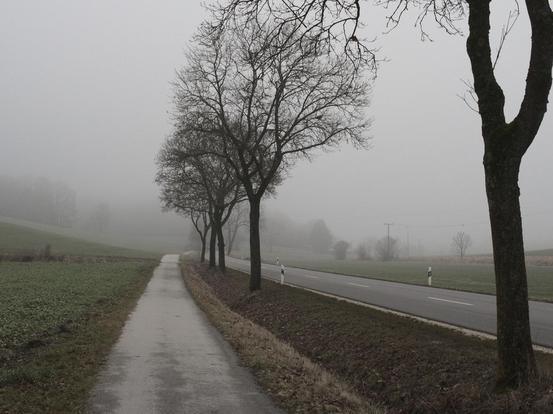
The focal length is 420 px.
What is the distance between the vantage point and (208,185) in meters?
33.2

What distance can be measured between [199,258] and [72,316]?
5615 cm

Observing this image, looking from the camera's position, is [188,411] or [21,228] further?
[21,228]

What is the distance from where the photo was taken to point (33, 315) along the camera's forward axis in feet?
39.0

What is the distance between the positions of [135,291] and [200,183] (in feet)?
38.6

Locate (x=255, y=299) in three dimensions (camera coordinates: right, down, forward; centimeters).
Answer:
(-90, 391, 1790)

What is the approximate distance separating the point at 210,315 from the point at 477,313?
27.5 ft

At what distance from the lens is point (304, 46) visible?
7.67 m

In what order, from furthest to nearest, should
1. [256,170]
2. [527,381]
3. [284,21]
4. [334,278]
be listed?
[334,278] > [256,170] > [284,21] > [527,381]

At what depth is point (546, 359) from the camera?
675 centimetres

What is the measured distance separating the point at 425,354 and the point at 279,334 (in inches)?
221

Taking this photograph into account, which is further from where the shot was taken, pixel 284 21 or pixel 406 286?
pixel 406 286

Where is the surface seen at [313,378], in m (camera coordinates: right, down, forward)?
(0.65, 3.02, 7.44)

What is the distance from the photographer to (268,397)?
6301 millimetres

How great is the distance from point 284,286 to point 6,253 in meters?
35.5

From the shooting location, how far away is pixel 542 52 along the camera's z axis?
5357 millimetres

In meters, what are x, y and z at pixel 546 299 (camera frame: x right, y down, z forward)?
(10.25, 3.51, 15.79)

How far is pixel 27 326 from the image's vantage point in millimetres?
10343

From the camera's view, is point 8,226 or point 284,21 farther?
point 8,226

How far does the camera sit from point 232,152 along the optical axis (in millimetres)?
24016

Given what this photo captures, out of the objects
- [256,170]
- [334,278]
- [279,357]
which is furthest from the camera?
[334,278]

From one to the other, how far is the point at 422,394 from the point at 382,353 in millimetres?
2054

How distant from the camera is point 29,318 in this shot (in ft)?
37.4
